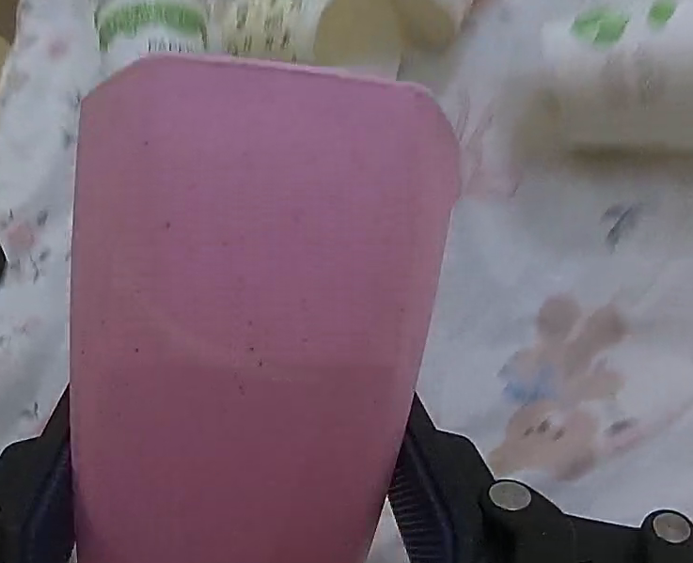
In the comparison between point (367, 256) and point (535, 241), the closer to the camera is point (367, 256).
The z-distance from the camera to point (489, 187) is 257 millimeters.
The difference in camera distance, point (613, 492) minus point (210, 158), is 121 millimeters.
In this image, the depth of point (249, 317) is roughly 80 millimeters.
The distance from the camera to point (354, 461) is 90 millimeters.
